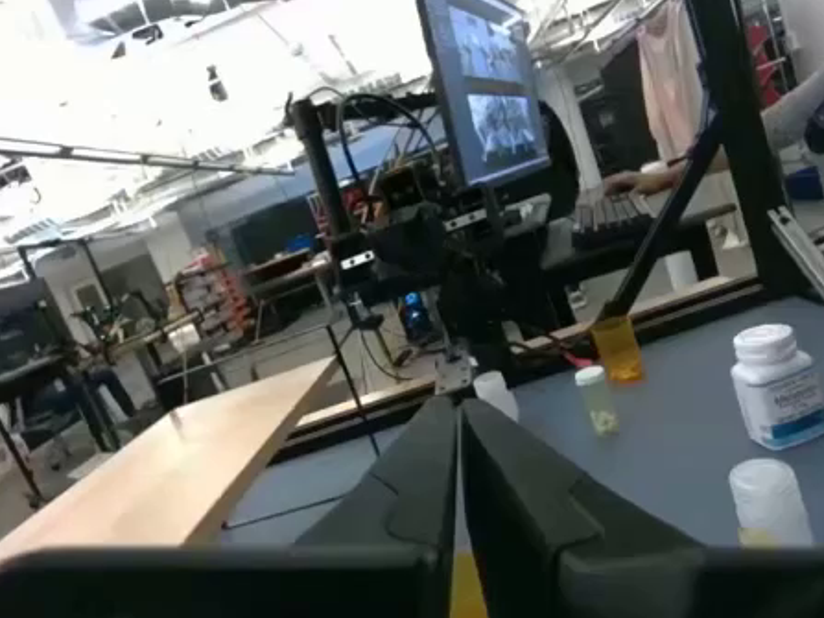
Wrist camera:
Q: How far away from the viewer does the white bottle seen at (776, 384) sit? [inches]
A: Maybe 17.0 inches.
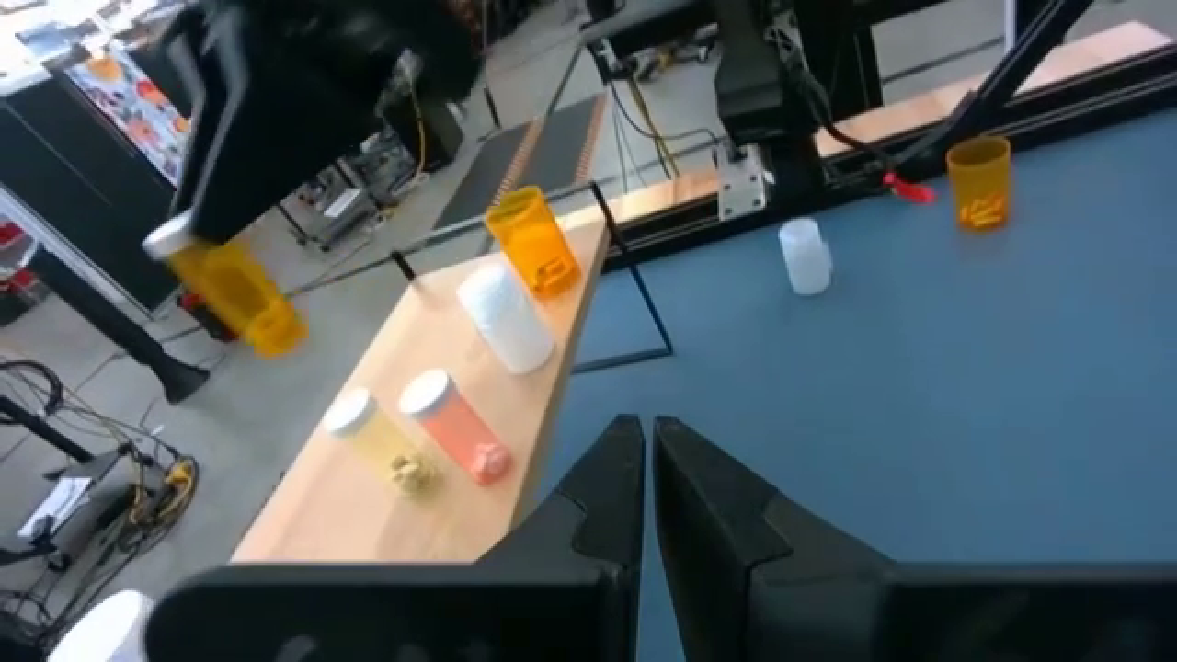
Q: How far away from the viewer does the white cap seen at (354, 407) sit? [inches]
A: Maybe 11.5 inches.
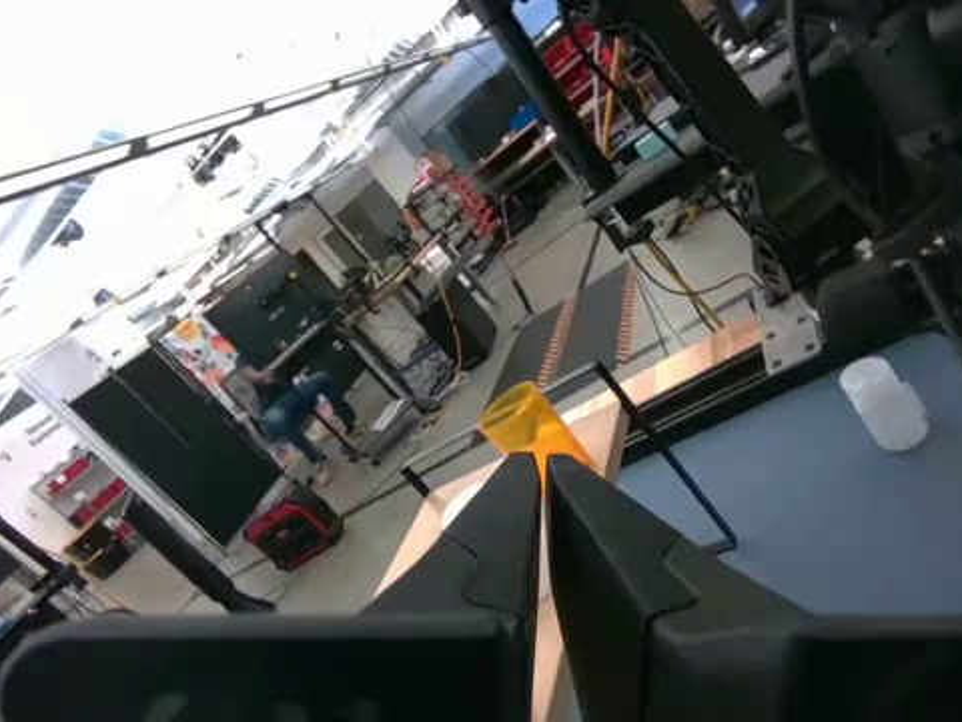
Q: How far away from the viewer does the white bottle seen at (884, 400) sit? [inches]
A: Maybe 16.7 inches.
